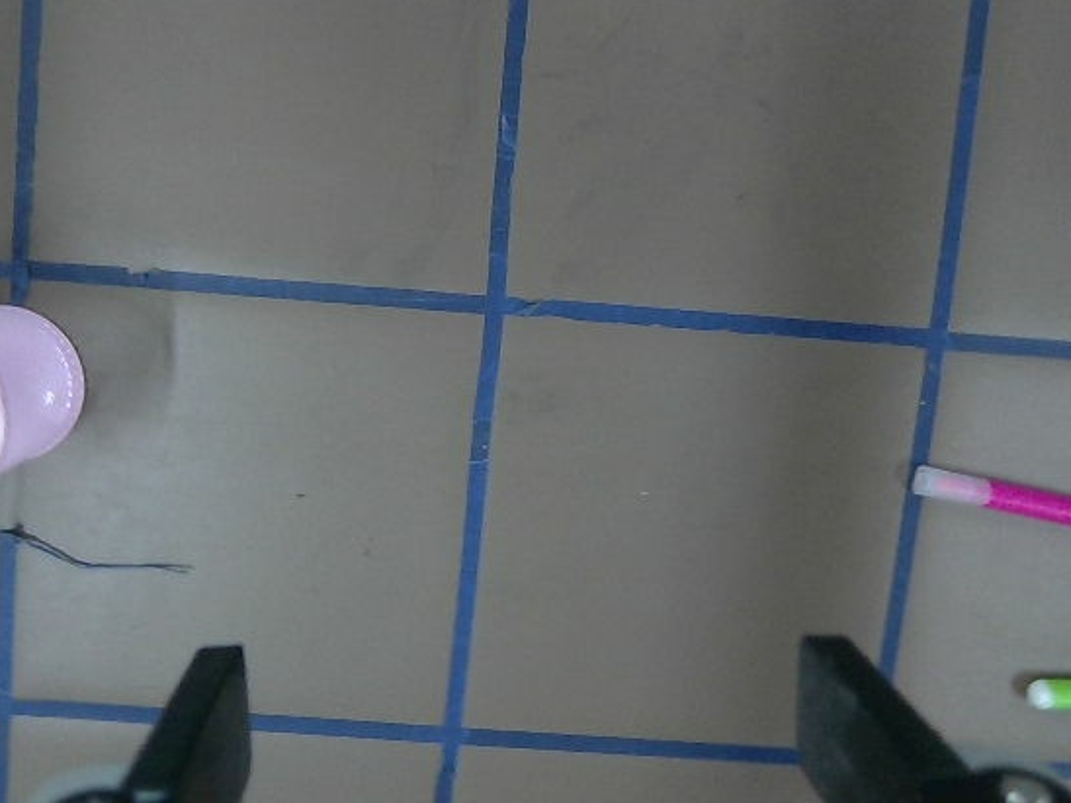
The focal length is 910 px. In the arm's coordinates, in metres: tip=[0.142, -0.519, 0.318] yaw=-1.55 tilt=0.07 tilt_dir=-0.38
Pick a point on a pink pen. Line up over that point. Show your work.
Pink pen: at (1013, 499)
Spot straight below the gripper: (457, 416)
Offset right in the image: about 0.297 m
Offset up in the image: about -0.053 m
Image right, in the arm's axes = (cos(yaw), sin(yaw)) = (cos(-1.55), sin(-1.55)) = (0.021, -1.000)
Image up, in the arm's axes = (-sin(yaw), cos(yaw)) = (1.000, 0.021)
Move = offset right * image right + offset up * image up = 0.297 * (0.021, -1.000) + (-0.053) * (1.000, 0.021) = (-0.047, -0.298) m
New position = tip + move = (0.142, -0.519) + (-0.047, -0.298) = (0.095, -0.817) m
Length of the move = sqrt((-0.047)^2 + (-0.298)^2) = 0.302 m
Lined up before the move (within 0.02 m)? 0.302 >= 0.02, so no
